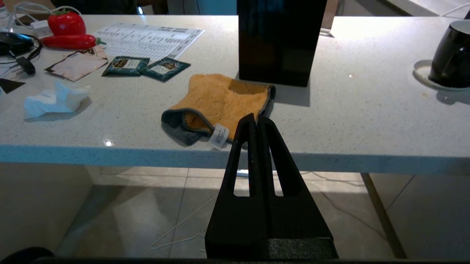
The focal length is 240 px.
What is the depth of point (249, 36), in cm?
39.0
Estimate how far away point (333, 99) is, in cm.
41.8
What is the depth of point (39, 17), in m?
0.65
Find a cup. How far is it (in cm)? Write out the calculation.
Position in the image: (449, 74)
Edge pixels: (449, 24), (449, 87)
Span in pixels = 87 - 24 = 63 px
Real span ≈ 10.8 cm
Depth = focal length * real span / span in pixels = 240 * 10.8 / 63 = 41.1 cm
